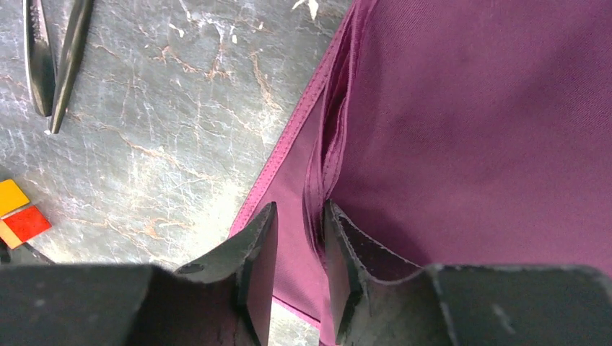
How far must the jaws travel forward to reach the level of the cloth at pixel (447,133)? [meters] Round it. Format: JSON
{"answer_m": 0.02}
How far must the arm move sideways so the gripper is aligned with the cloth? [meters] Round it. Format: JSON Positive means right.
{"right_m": 0.06}
